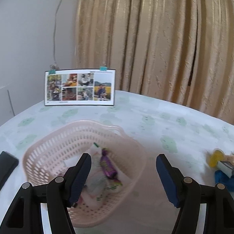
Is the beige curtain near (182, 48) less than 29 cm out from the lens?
Nope.
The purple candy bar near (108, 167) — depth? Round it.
19 cm.
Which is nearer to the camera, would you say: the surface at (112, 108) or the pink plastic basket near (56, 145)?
The pink plastic basket near (56, 145).
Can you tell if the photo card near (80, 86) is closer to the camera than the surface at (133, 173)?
Nope.
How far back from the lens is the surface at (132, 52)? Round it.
83 cm.
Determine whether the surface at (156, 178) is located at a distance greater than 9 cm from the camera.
Yep.
